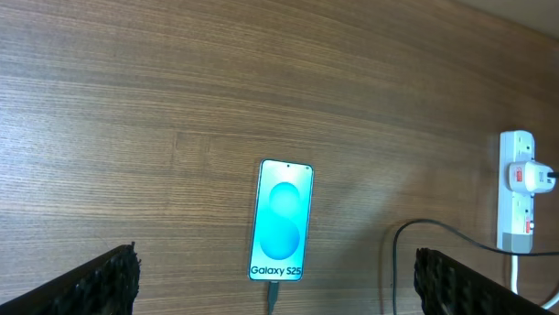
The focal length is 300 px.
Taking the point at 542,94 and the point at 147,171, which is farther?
the point at 542,94

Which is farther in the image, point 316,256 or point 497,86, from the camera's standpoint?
point 497,86

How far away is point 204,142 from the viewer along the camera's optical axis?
0.352 meters

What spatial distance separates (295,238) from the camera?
37.0cm

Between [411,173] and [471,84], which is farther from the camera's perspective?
[471,84]

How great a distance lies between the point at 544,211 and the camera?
1.782 ft

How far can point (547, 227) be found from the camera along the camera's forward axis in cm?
54.3

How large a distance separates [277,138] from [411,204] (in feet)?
0.757

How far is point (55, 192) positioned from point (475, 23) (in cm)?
67.2

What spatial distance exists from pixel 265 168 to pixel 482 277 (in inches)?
11.88

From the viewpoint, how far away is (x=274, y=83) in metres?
0.385

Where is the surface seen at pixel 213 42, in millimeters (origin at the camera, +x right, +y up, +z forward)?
(-81, 141, 363)

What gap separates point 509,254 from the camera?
1.634 ft

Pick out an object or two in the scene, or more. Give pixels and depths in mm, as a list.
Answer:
- connector [274,292]: 364 mm

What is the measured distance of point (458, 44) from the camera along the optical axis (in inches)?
19.70

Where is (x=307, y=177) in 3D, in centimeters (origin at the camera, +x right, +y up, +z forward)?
(3.6, -2.5, 38.1)

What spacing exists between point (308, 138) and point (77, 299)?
343 mm

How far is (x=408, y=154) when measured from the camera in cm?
44.8
